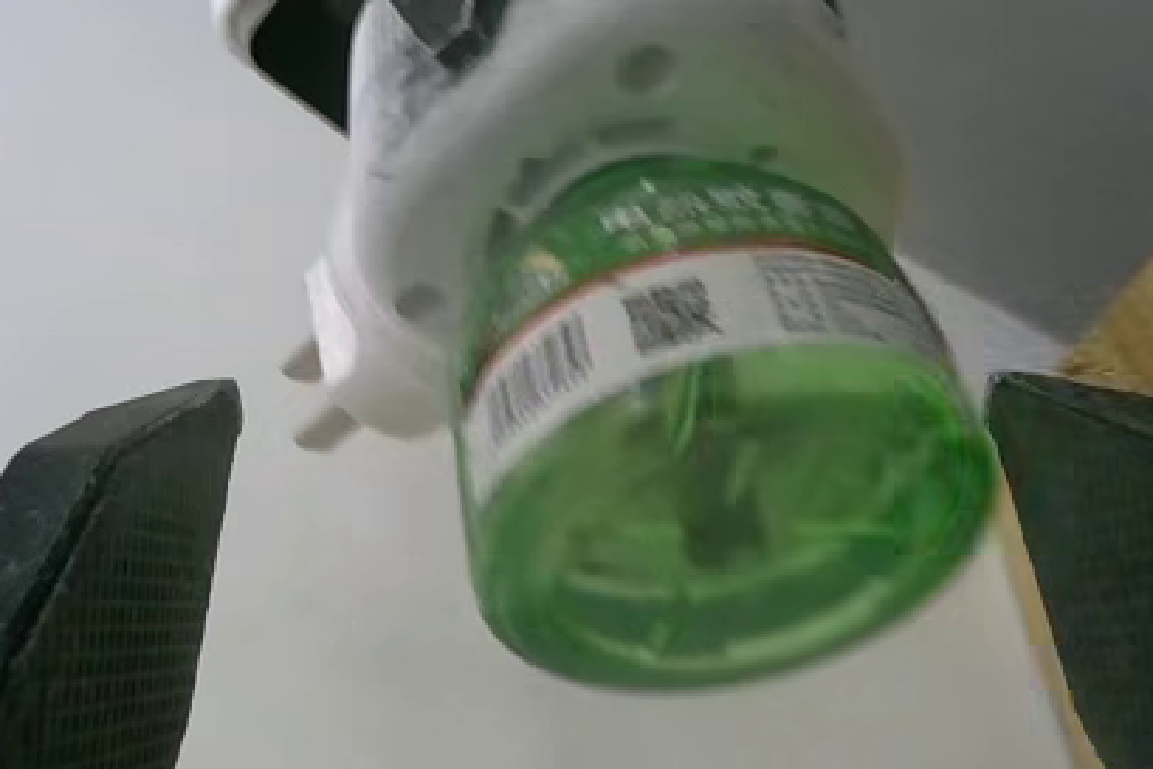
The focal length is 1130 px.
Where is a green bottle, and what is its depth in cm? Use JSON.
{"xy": [675, 392], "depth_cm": 8.9}
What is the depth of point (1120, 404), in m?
0.09
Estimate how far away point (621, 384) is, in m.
0.09
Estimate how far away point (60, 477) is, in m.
0.07
